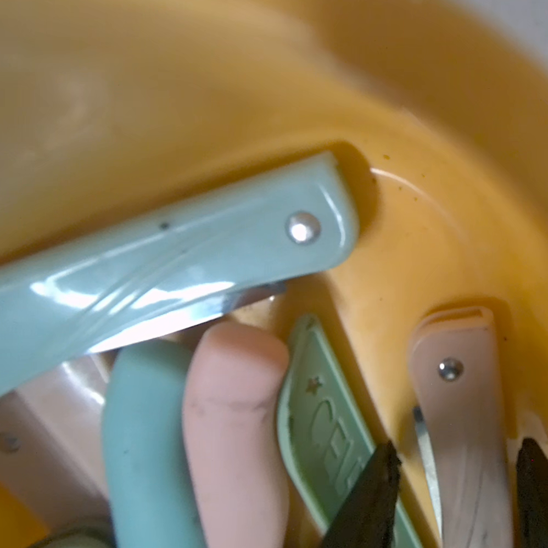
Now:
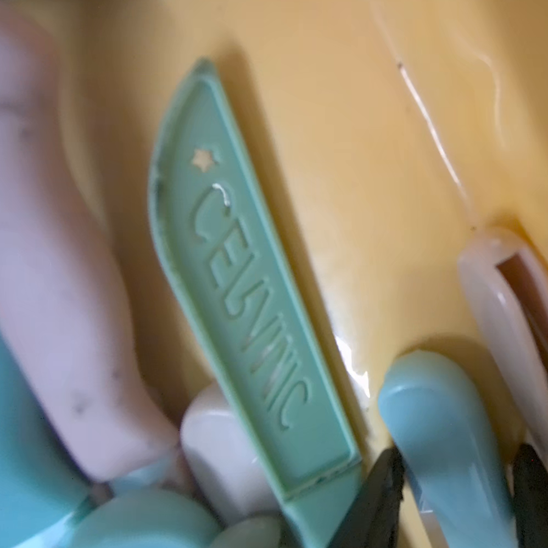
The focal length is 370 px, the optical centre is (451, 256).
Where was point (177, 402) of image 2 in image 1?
out of view
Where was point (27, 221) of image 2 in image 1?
[257, 470]
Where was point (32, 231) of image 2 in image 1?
[257, 476]
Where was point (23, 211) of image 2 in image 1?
[256, 464]
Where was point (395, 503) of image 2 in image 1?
on the gripper
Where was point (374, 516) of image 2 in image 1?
on the gripper
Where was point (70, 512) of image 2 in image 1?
out of view
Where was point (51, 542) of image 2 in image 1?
out of view
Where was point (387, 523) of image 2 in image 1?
on the gripper
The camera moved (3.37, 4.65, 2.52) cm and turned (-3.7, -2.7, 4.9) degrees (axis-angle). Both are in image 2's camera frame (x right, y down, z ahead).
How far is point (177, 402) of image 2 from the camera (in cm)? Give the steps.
Same point in image 1: out of view, so can't triangulate
Depth ≈ 8.7 cm
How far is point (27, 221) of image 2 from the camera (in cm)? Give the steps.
Same point in image 1: (257, 470)
Lens distortion: small, but non-square pixels can throw off triangulation
Depth ≈ 5.9 cm
